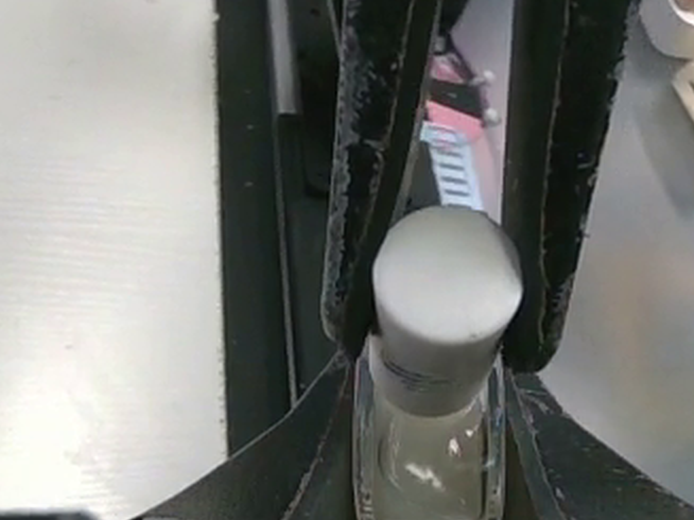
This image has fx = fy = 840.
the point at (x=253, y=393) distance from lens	42 cm.
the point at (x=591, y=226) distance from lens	55 cm.
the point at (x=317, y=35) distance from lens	55 cm.
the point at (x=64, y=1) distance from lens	52 cm.
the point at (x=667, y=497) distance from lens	8 cm.
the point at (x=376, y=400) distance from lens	11 cm.
